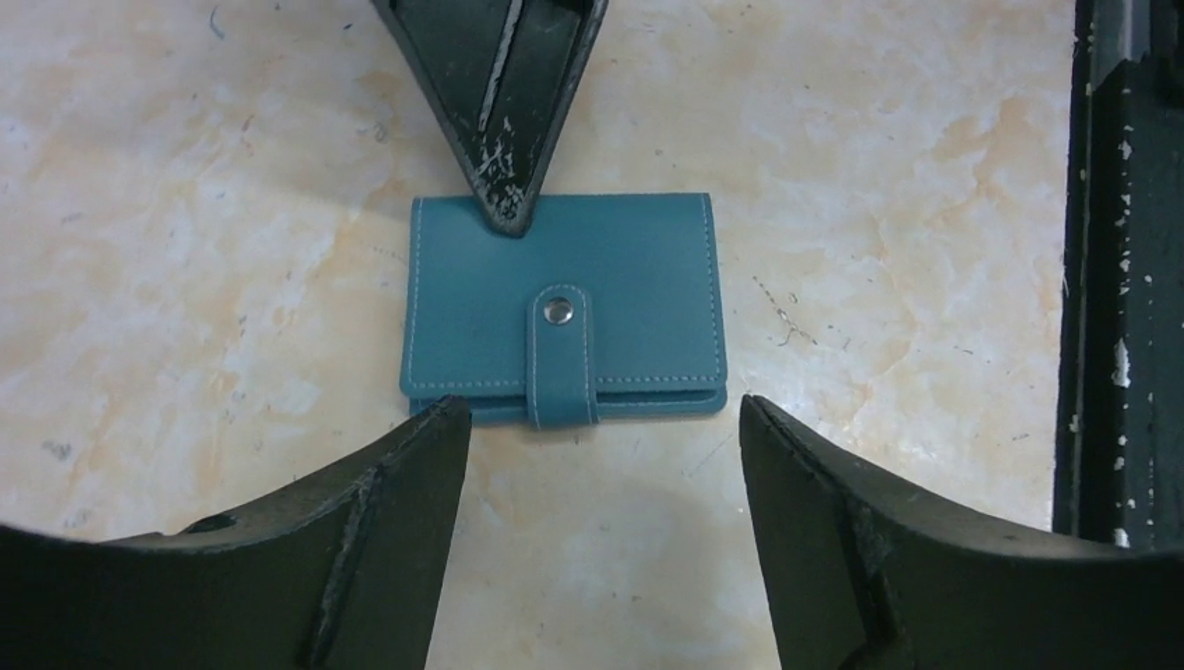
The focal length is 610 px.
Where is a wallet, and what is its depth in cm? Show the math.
Pixel: (564, 331)
Opposite edges: (407, 314), (721, 308)
Size in the image = √((721 − 407)² + (314 − 308)²) = 314 px
Real size ≈ 10.3 cm
Distance = focal length × real size ÷ size in the image = 610 × 10.3 ÷ 314 = 20.0 cm
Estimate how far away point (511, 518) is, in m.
0.187
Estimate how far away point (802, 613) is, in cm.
10.2
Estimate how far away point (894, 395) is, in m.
0.202
